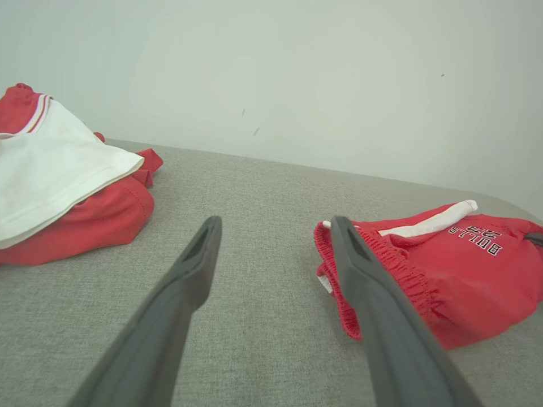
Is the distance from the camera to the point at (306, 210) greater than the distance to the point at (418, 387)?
yes

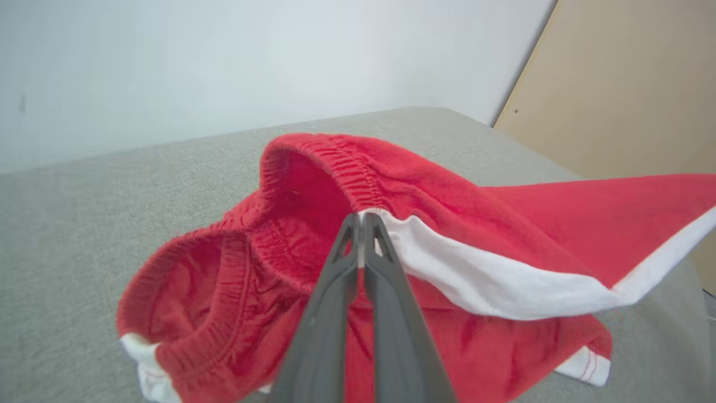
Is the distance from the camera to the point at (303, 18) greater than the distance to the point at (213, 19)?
yes

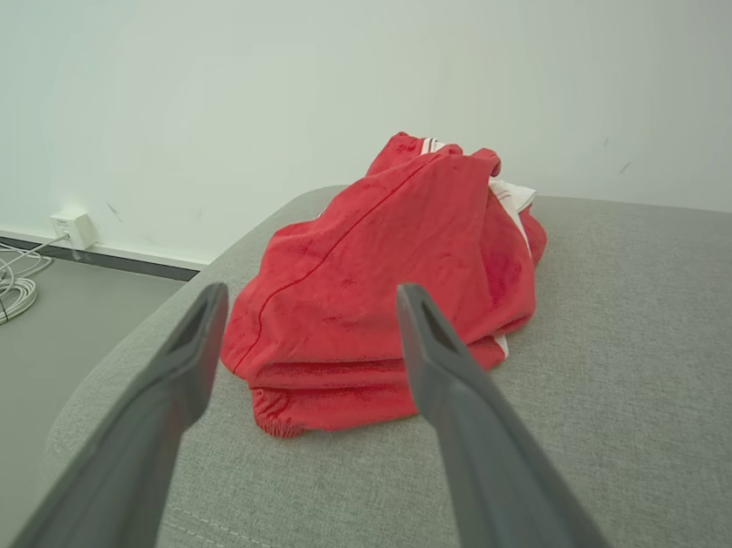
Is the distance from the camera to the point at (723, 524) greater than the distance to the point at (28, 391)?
no

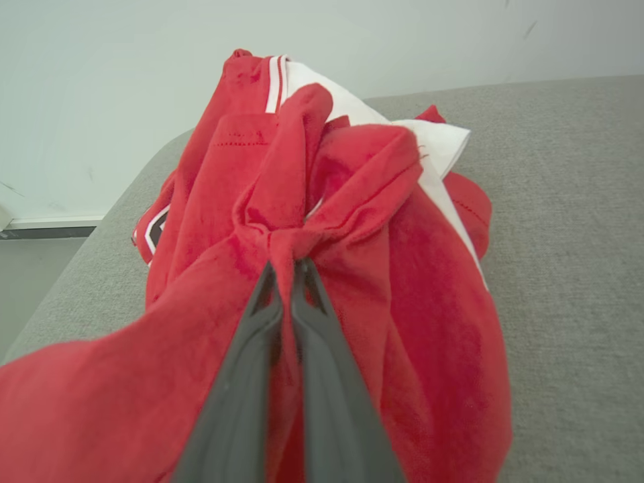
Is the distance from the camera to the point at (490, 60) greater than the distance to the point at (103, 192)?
no

